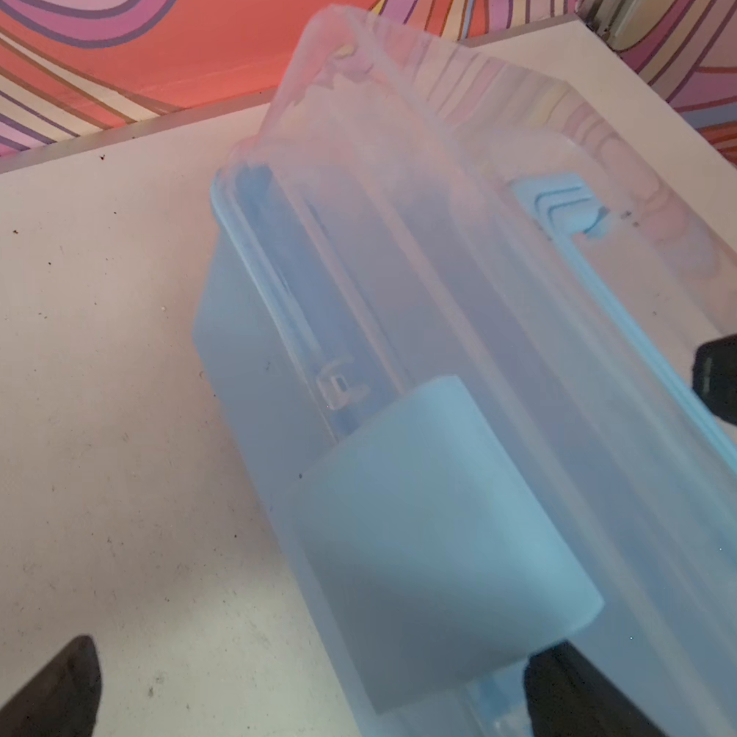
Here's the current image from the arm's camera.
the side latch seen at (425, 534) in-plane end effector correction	Right by 0.023 metres; up by 0.021 metres.
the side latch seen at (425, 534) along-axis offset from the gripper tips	0.012 metres.
